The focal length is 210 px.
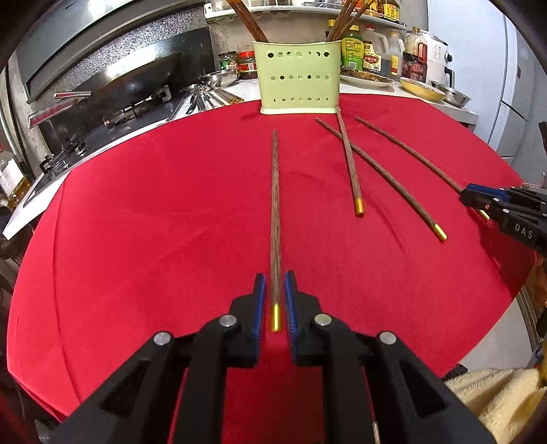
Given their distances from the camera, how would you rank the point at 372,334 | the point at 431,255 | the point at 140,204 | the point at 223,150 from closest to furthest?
1. the point at 372,334
2. the point at 431,255
3. the point at 140,204
4. the point at 223,150

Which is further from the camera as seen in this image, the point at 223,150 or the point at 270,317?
the point at 223,150

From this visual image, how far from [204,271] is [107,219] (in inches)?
6.37

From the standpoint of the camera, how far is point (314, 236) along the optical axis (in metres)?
0.155

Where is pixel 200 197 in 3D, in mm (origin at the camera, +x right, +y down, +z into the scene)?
(-71, -32, 196)

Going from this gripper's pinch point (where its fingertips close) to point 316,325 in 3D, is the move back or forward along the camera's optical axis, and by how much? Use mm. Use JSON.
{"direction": "back", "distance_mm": 57}

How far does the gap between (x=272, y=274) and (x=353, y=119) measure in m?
0.293

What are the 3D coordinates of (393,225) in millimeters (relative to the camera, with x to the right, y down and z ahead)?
(100, -3, 154)

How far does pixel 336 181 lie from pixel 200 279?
5.85 inches

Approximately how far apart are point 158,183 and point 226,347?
0.719ft

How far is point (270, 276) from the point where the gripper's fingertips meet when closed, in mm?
8

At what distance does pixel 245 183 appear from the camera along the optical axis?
20.3cm

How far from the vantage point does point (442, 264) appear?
125mm

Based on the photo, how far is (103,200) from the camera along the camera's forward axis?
22.0 cm

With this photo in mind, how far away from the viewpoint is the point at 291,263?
0.468ft

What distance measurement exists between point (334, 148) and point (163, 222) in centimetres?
20.7

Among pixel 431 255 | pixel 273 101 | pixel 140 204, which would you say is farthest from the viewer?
pixel 273 101

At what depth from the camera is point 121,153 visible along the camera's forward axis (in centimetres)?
31.6

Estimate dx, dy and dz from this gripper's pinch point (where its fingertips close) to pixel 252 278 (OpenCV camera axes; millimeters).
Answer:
(-13, -3, 7)

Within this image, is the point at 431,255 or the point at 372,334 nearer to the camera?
the point at 372,334

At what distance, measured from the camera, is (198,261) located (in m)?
0.149

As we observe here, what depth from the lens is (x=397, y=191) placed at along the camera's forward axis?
17.9cm

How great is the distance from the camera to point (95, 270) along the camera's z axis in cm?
14.9

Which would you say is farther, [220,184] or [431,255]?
[220,184]

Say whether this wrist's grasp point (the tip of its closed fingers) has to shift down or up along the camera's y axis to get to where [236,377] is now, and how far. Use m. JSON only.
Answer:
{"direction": "down", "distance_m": 0.049}

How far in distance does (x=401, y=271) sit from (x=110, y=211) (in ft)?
0.998

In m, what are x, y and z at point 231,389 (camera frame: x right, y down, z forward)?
(-0.023, 0.090, 0.092)
